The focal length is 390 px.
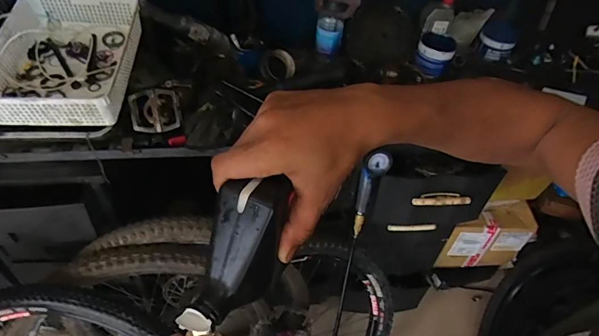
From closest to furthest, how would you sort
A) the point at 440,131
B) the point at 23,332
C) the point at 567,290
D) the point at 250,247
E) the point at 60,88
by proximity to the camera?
the point at 250,247 → the point at 440,131 → the point at 60,88 → the point at 23,332 → the point at 567,290

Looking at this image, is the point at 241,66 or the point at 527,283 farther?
the point at 527,283

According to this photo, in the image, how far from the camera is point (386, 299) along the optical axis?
1195 mm

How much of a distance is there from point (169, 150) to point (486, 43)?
92.5cm

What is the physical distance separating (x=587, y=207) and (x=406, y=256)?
1.023m

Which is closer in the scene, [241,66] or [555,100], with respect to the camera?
[555,100]

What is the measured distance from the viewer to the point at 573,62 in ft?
3.589

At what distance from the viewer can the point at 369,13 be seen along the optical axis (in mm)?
1082

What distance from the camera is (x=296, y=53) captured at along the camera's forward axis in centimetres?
115.3

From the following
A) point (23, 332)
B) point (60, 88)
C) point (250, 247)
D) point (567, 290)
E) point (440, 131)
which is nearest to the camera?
point (250, 247)

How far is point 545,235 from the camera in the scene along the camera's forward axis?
1.267 metres

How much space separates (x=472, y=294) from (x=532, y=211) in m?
0.450

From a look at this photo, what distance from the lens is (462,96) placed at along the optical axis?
1.199 ft

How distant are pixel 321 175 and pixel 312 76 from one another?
2.534 ft

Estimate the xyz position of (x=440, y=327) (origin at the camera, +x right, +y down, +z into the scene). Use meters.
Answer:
(0.533, 0.604, 1.489)

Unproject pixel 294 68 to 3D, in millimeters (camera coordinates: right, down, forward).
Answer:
(-14, -261, 1039)

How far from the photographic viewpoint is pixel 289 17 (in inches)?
41.19

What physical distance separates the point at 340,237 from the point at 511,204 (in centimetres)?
62.3

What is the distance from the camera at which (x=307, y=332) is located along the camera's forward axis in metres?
1.187

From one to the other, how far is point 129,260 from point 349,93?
30.19 inches

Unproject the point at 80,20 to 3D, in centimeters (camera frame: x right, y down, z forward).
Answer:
(-51.6, -35.0, 93.2)

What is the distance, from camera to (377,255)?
125.0 cm

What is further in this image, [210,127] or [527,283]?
[527,283]
